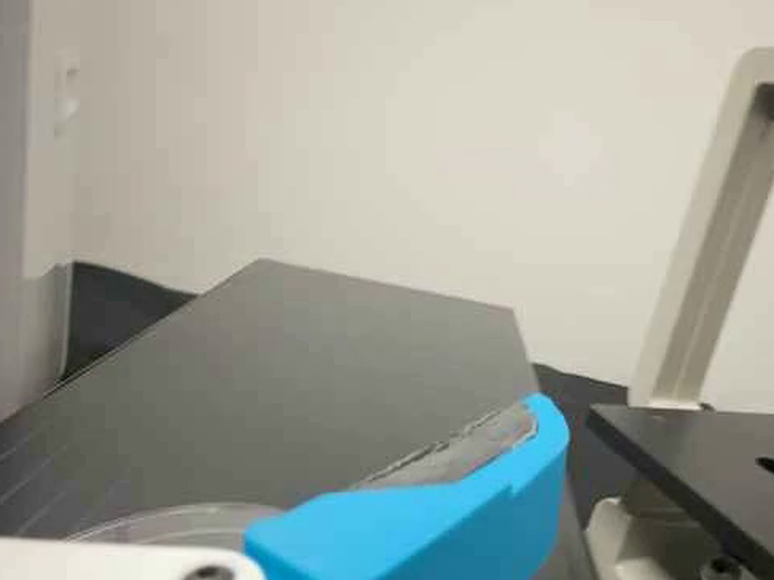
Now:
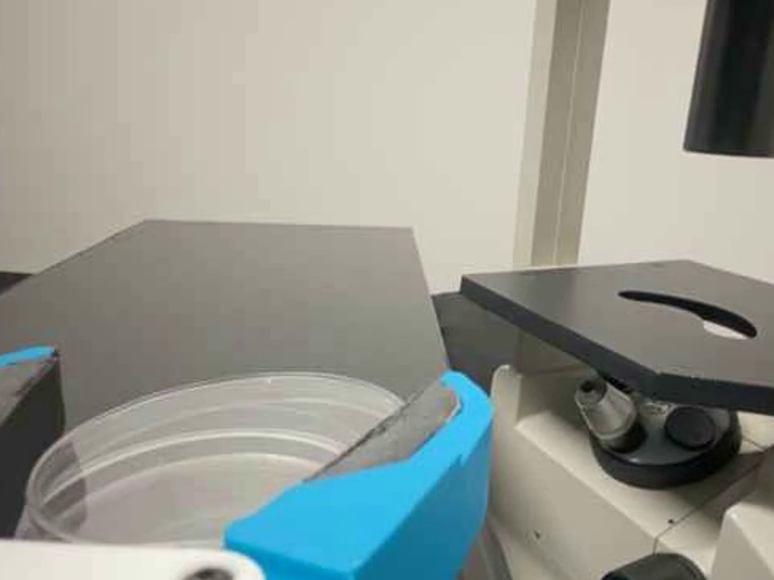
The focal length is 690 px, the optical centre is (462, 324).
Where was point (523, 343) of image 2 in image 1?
[638, 485]
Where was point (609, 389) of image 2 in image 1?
[742, 573]
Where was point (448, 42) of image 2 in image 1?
[570, 123]
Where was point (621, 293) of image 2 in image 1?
[761, 461]
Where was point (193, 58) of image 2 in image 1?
[324, 99]
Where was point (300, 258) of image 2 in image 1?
[413, 337]
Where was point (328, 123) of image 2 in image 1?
[438, 181]
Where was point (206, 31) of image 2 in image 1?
[341, 76]
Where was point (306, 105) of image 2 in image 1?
[420, 161]
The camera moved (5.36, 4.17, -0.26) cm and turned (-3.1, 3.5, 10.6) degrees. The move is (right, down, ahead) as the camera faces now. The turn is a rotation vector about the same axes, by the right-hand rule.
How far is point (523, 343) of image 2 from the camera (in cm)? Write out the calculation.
Same point in image 1: (638, 485)
Lens distortion: small
Without the rotation = (638, 485) rotated by (3.1, -3.5, -10.6) degrees = (615, 414)
Shift in x = 615 − 523 = 92 px
Pixels from centre = 615 − 462 = 153 px
Depth = (focal length × move right − pixels from centre × move ahead) ÷ shift = (690 × 5.36 − 153 × (-0.26)) ÷ 92 = (3698.4 − (-39.78)) ÷ 92 = 3738.18 ÷ 92 = 40.6 cm
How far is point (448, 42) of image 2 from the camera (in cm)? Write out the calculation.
Same point in image 1: (570, 123)
Lens distortion: small
Without the rotation = (570, 123) rotated by (3.1, -3.5, -10.6) degrees = (486, 70)
Shift in x = 486 − 448 = 38 px
Pixels from centre = 486 − 462 = 24 px
Depth = (focal length × move right − pixels from centre × move ahead) ÷ shift = (690 × 5.36 − 24 × (-0.26)) ÷ 38 = (3698.4 − (-6.24)) ÷ 38 = 3704.64 ÷ 38 = 97.5 cm
